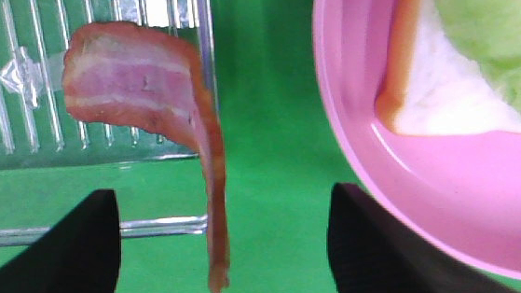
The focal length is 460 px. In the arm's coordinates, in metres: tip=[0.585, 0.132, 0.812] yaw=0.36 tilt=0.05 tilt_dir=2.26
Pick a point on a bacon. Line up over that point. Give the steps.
Bacon: pixel (130, 76)
Going straight down, the gripper lands at: (220, 218)
Gap right in the image ~ -0.036 m
Gap up in the image ~ 0.017 m
Image right, in the arm's axes = (cos(yaw), sin(yaw)) = (cos(0.36), sin(0.36)) = (0.936, 0.352)
Image up, in the arm's axes = (-sin(yaw), cos(yaw)) = (-0.352, 0.936)
Move = gap right * image right + gap up * image up = -0.036 * (0.936, 0.352) + 0.017 * (-0.352, 0.936) = (-0.040, 0.003) m
Target = tip + move = (0.585, 0.132) + (-0.040, 0.003) = (0.545, 0.135) m
Distance to move = sqrt((-0.040)**2 + 0.003**2) = 0.040 m
Already lined up (within 0.02 m)? 0.040 >= 0.02, so no
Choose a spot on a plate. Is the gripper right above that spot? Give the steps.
Plate: pixel (453, 188)
Going straight down, the gripper lands at: (220, 218)
Gap right in the image ~ 0.098 m
Gap up in the image ~ -0.027 m (as if seen from straight overhead; perspective puts the point's pixel above the landing spot)
Image right, in the arm's axes = (cos(yaw), sin(yaw)) = (cos(0.36), sin(0.36)) = (0.936, 0.352)
Image up, in the arm's axes = (-sin(yaw), cos(yaw)) = (-0.352, 0.936)
Move = gap right * image right + gap up * image up = 0.098 * (0.936, 0.352) + (-0.027) * (-0.352, 0.936) = (0.101, 0.009) m
Target = tip + move = (0.585, 0.132) + (0.101, 0.009) = (0.686, 0.141) m
Distance to move = sqrt(0.101**2 + 0.009**2) = 0.101 m
Lined up (within 0.02 m)? 0.101 >= 0.02, so no
